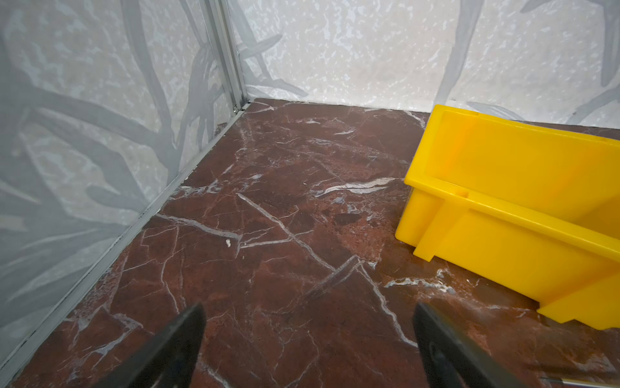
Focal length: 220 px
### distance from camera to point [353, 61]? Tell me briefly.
The camera is 37.7 cm from point [353, 61].

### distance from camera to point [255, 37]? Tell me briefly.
The camera is 38.9 cm from point [255, 37].

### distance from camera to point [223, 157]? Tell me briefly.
The camera is 30.1 cm from point [223, 157].

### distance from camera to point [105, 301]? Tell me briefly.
The camera is 17.9 cm from point [105, 301].

